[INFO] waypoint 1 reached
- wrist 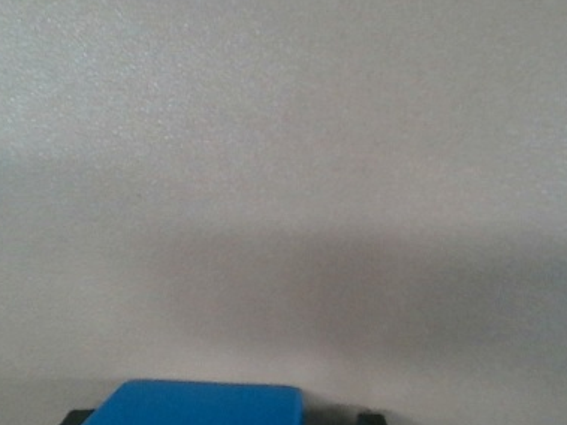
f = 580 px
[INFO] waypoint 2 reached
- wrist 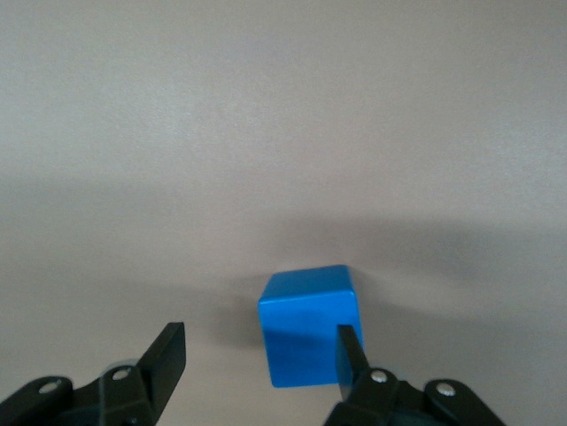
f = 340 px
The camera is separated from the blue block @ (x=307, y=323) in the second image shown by 17 centimetres.
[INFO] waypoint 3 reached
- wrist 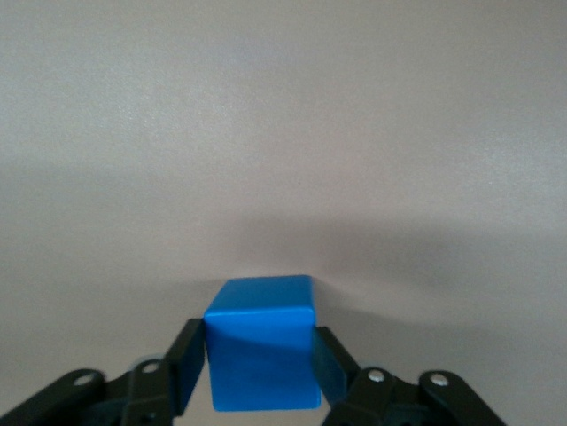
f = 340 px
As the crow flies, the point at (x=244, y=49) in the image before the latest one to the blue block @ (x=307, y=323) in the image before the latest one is 16 centimetres.
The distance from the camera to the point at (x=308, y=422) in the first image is 15 centimetres.
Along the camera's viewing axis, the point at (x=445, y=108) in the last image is 18 centimetres out.
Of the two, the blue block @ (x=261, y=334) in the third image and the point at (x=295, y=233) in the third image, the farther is the point at (x=295, y=233) in the third image.
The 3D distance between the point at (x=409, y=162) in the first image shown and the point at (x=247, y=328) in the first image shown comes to 6 centimetres.
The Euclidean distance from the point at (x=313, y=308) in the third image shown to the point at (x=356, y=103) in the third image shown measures 11 centimetres.
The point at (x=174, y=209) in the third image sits 19 centimetres from the camera.
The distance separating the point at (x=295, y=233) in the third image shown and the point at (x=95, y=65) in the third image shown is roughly 15 centimetres.
